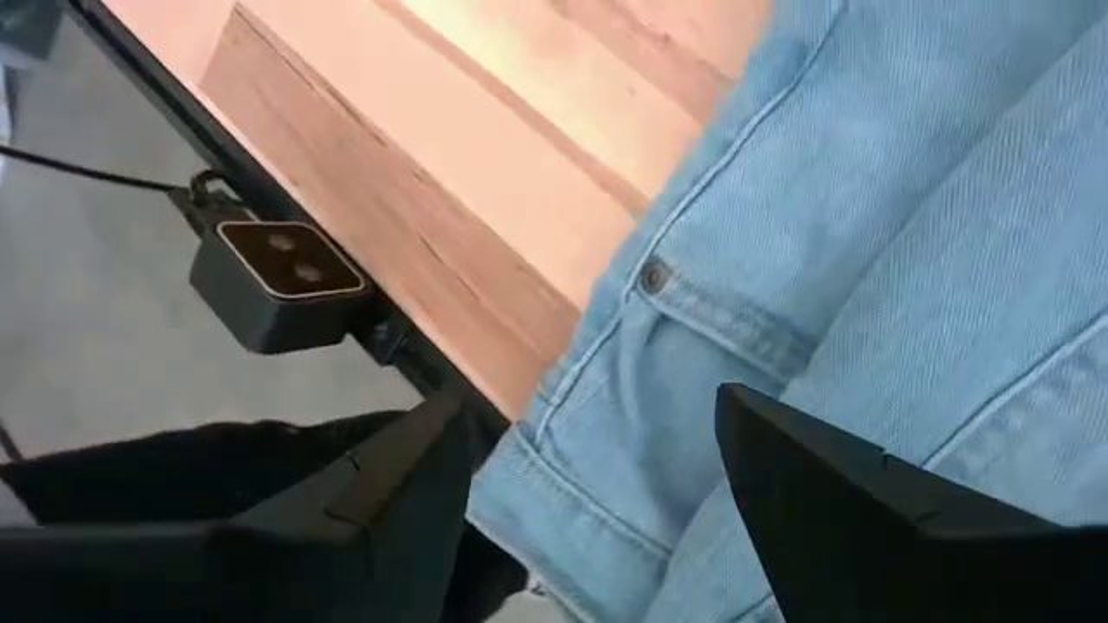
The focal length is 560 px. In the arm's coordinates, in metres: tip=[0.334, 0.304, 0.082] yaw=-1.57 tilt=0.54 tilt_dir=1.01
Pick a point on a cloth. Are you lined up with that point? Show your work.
Cloth: pixel (859, 269)
Going straight down, the gripper lands at: (680, 361)
Gap right in the picture ≈ 0.046 m
Gap up in the picture ≈ 0.027 m
Picture right, in the arm's axes = (cos(yaw), sin(yaw)) = (cos(-1.57), sin(-1.57)) = (0.001, -1.000)
Picture up, in the arm's axes = (-sin(yaw), cos(yaw)) = (1.000, 0.001)
Move = gap right * picture right + gap up * picture up = 0.046 * (0.001, -1.000) + 0.027 * (1.000, 0.001) = (0.027, -0.046) m
Target = tip + move = (0.334, 0.304) + (0.027, -0.046) = (0.361, 0.258) m
Length of the move = sqrt(0.027^2 + (-0.046)^2) = 0.053 m
Lined up (within 0.02 m)? 0.053 >= 0.02, so no
